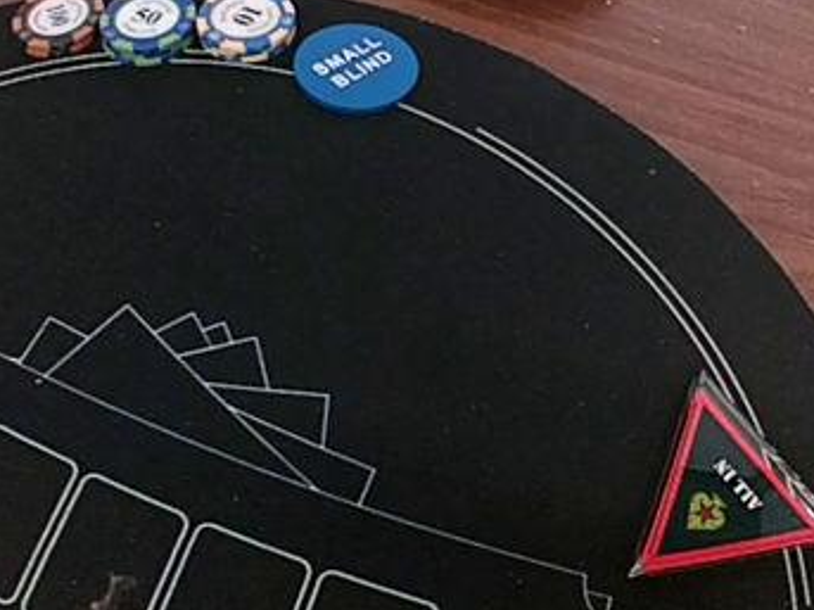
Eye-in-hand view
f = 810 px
grip width for the blue disc at (357, 67) - 48 millimetres.
the blue disc at (357, 67) vs the triangular red-edged marker nearer camera - The triangular red-edged marker.
estimated 3D distance, the triangular red-edged marker at (729, 502) to the blue disc at (357, 67) - 205 millimetres.
